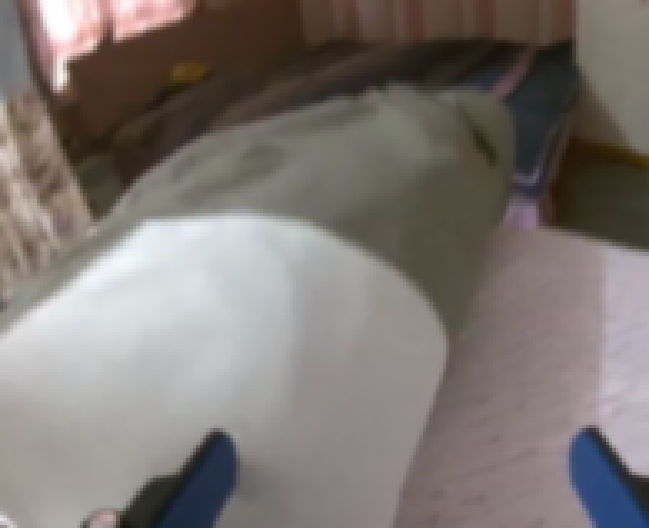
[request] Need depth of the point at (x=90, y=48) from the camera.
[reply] Around 2201 millimetres.
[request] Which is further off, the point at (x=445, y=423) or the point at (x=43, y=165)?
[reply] The point at (x=43, y=165).
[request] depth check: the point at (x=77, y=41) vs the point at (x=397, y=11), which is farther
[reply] The point at (x=397, y=11).
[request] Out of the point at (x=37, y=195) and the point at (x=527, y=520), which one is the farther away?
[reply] The point at (x=37, y=195).
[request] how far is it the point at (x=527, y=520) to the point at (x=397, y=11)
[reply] Around 3548 millimetres.
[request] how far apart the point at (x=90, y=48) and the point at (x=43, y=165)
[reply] Around 1667 millimetres.
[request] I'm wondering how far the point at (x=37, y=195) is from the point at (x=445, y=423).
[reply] Around 1270 millimetres.
